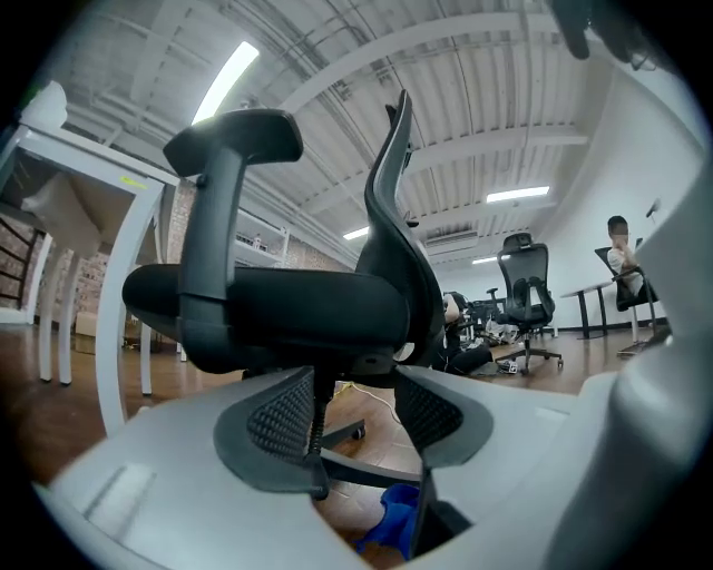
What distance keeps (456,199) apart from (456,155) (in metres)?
1.28

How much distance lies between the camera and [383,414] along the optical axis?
0.74 metres

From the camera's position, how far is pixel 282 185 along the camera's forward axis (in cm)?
272.7

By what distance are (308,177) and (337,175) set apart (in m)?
0.52

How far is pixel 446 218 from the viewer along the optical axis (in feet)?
11.18

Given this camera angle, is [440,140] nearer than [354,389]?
No

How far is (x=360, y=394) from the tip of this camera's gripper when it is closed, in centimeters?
115.2

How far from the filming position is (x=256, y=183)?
232.3 centimetres

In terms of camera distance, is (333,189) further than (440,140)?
Yes

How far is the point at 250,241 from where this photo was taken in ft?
8.06

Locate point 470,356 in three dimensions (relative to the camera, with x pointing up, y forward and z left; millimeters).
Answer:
(-618, 1209, -973)

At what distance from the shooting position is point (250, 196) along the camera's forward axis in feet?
8.04

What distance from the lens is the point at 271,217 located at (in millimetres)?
2898

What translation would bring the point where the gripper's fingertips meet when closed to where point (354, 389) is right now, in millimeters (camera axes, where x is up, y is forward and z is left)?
(-729, 1028, 20)

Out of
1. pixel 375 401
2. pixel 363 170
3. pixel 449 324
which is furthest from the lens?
pixel 363 170

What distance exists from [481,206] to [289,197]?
4.10 metres

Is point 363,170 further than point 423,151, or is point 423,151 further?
point 363,170

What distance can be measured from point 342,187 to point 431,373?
3.34 meters

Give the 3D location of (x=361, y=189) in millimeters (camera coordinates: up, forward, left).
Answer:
(1675, 2739, -90)

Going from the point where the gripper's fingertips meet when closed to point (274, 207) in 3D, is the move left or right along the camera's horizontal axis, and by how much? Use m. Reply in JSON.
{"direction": "left", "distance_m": 1.522}

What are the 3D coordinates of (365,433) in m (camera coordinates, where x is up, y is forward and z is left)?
(-0.630, 0.571, -0.040)

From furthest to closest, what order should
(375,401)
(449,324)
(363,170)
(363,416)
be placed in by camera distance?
(363,170), (449,324), (375,401), (363,416)

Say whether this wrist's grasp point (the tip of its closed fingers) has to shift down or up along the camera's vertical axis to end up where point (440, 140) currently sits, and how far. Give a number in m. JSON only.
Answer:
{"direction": "up", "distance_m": 2.230}

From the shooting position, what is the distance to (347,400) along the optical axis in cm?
93.1

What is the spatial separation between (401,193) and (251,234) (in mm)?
2800

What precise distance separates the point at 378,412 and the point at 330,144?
313.9 cm

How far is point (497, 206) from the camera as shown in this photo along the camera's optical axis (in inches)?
111.93
